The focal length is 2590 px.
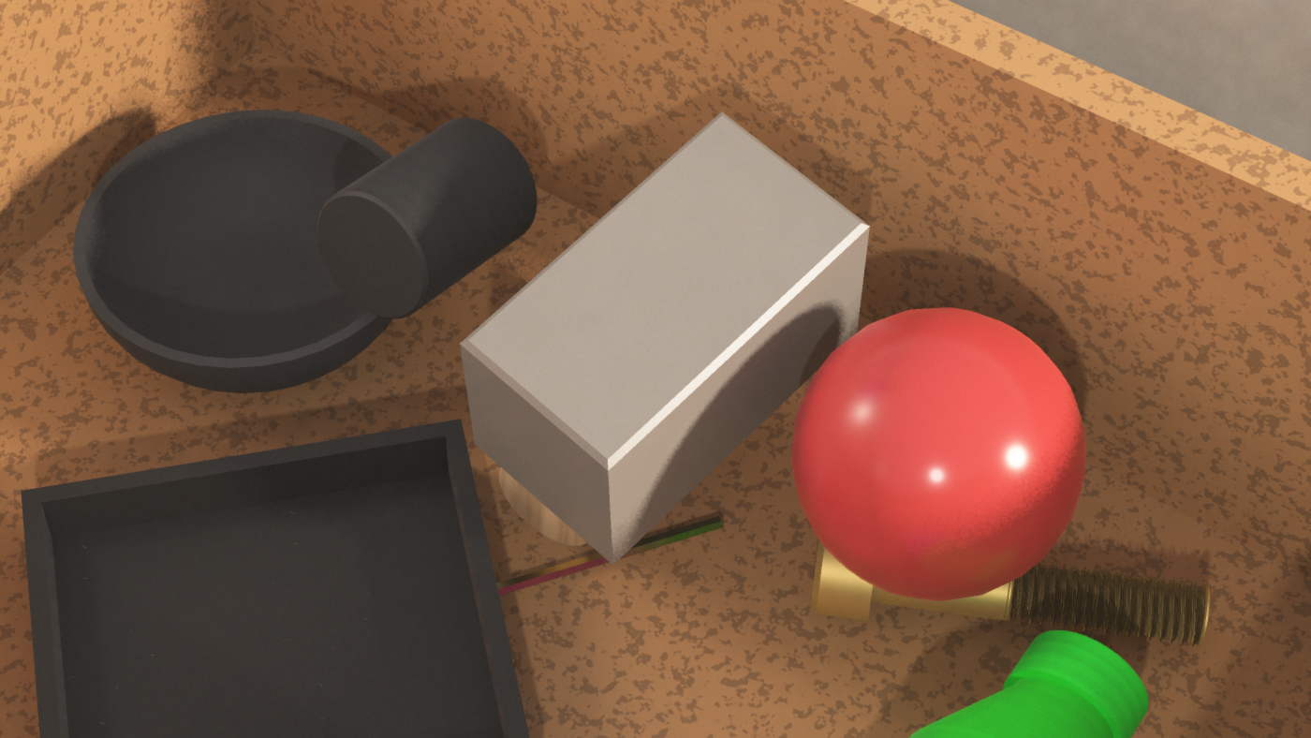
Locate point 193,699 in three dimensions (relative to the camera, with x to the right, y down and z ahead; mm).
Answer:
(-108, 77, 605)

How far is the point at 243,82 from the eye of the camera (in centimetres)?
74.3

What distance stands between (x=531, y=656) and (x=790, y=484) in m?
0.082

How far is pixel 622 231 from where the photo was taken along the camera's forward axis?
0.592 meters

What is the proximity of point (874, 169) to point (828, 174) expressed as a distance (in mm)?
15

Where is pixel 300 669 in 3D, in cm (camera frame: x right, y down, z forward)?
(-8.4, 7.1, 61.1)

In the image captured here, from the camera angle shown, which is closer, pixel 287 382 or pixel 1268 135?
pixel 287 382

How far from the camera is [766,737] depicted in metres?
0.607

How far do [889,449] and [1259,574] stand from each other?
0.426 ft

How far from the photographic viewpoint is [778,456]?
25.97 inches

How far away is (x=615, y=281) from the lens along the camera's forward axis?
1.921 feet

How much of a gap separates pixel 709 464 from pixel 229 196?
16.8 cm

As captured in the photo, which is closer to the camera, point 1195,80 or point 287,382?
point 287,382

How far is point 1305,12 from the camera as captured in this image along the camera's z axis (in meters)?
0.783

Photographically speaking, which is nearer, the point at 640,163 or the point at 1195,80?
the point at 640,163

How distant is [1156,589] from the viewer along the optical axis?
2.005 feet

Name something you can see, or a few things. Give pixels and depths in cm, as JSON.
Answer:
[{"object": "ball", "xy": [938, 453], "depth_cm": 55.7}, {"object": "bowl", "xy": [227, 251], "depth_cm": 69.7}]

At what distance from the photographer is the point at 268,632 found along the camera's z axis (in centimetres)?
61.7
